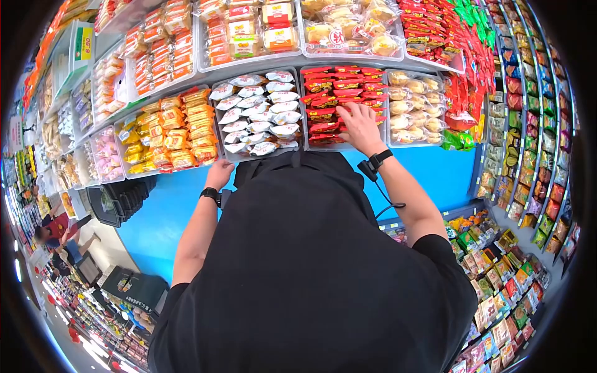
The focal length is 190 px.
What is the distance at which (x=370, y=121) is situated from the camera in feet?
1.630

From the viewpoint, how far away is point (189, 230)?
1.343ft

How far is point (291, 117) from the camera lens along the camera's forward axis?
0.601 metres

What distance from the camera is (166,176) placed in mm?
1611

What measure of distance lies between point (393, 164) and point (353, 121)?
0.532 feet

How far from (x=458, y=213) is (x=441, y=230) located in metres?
2.317

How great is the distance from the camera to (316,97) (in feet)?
1.826

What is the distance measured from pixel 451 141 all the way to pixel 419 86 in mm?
276

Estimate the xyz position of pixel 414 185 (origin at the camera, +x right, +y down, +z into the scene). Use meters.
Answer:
(0.286, 0.015, 0.388)

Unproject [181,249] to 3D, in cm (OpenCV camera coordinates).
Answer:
(-26.4, 16.5, 36.9)

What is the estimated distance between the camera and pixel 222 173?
58.7 cm

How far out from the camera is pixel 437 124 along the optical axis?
58.1 cm

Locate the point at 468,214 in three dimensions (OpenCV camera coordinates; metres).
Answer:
(2.288, 0.461, 1.685)

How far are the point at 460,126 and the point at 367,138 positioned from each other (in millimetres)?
518

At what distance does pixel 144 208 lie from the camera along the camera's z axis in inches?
70.26

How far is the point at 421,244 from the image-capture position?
0.969 feet
